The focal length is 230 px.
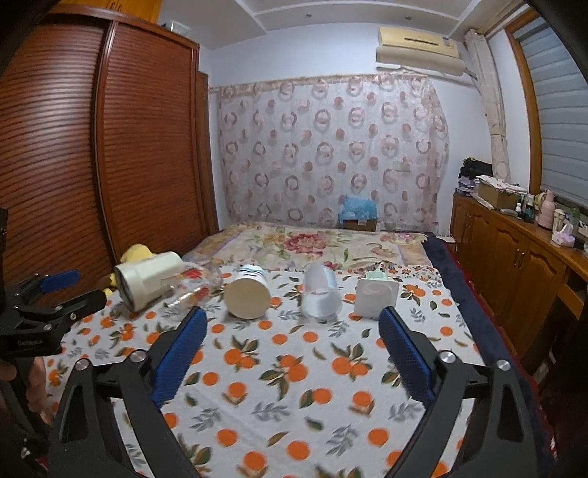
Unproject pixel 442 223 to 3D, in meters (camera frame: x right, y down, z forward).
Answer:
(1.518, -0.254, 1.921)

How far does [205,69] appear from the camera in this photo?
1837mm

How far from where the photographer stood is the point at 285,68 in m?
1.764

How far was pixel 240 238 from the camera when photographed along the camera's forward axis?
54.45 inches

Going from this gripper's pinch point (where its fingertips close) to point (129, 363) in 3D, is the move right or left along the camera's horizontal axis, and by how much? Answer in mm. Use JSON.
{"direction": "left", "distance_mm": 61}

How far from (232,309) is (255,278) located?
0.063 meters

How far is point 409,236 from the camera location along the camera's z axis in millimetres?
1379

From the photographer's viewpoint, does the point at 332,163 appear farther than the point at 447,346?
Yes

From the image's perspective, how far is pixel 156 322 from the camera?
316 millimetres

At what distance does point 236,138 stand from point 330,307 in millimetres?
2300

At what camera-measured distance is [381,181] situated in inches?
77.58

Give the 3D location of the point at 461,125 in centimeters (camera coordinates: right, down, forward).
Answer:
(165.2, -120.1, 149.9)

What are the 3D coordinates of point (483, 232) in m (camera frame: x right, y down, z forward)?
(1.448, -0.121, 1.267)

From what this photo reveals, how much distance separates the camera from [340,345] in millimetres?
275

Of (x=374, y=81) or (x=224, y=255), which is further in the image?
(x=374, y=81)

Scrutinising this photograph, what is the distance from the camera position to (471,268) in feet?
4.657

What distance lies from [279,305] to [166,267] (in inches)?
8.88

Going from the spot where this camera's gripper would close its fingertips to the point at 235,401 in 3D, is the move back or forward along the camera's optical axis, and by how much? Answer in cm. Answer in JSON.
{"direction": "forward", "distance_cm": 6.9}

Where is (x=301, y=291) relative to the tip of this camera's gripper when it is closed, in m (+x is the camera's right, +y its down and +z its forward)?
(0.014, 0.042, 0.273)

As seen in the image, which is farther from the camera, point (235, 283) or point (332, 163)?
point (332, 163)

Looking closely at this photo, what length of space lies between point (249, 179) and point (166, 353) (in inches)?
93.54

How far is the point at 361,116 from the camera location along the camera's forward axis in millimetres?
1787

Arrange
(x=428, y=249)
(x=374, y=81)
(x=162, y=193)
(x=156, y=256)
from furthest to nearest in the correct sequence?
(x=374, y=81)
(x=428, y=249)
(x=162, y=193)
(x=156, y=256)

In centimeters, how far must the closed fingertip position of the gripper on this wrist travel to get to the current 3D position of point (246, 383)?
16.1

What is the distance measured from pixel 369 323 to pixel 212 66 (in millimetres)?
2932

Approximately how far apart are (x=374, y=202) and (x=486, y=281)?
1.267 metres

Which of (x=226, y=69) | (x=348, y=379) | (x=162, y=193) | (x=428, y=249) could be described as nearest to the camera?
(x=348, y=379)
